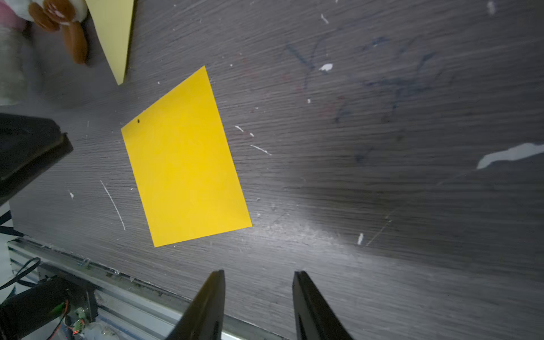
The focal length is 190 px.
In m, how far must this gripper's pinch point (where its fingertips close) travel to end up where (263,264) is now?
0.084

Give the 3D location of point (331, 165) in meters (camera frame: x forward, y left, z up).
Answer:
(0.139, -0.051, 0.004)

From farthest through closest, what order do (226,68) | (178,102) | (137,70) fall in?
(137,70) → (178,102) → (226,68)

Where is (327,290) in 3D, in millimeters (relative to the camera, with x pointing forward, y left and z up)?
(151, -52, -88)

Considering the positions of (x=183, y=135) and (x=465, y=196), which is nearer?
(x=465, y=196)

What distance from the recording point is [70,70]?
0.905 ft

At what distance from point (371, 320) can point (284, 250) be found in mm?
77

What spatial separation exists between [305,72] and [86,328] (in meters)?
0.510

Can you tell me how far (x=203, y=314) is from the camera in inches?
2.71

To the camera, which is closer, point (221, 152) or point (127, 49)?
point (221, 152)

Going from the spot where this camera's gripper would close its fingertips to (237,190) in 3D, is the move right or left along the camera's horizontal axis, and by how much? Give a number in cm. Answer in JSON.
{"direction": "left", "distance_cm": 2.4}

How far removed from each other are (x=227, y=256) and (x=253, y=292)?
0.132 feet

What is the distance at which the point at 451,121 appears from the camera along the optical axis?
0.356ft

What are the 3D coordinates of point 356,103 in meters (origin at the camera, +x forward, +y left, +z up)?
(0.127, -0.063, 0.043)

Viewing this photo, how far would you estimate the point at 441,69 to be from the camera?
0.108 m

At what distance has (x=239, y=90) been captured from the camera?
16.3 centimetres

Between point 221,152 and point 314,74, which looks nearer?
point 314,74

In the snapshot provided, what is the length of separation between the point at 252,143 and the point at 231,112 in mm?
32

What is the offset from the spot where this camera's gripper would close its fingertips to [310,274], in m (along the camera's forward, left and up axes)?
(0.061, -0.039, -0.029)

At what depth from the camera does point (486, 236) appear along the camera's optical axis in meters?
0.108

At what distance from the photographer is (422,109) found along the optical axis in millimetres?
113

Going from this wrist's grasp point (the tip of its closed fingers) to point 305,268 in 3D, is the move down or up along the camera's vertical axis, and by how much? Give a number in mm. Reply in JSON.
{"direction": "down", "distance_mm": 24}

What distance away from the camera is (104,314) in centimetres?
31.7

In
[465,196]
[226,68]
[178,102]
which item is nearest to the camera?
[465,196]

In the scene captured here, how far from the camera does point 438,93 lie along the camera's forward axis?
0.109m

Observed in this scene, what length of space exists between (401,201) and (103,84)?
0.343m

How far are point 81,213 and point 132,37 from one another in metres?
0.276
